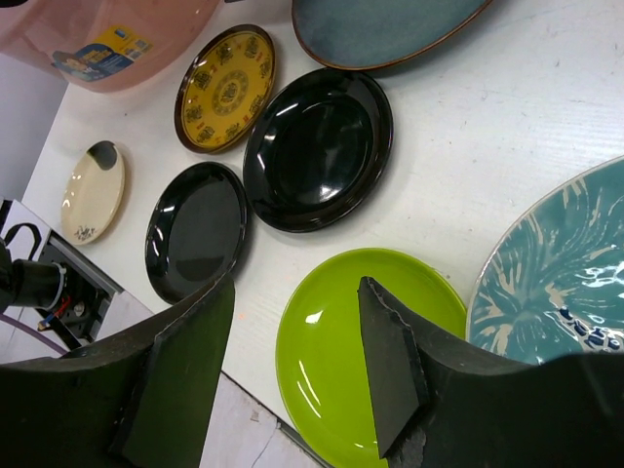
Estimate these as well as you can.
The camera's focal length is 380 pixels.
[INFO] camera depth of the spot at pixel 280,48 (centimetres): 40.2
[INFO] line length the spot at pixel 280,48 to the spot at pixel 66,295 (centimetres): 42.2
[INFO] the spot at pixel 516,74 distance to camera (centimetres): 26.3
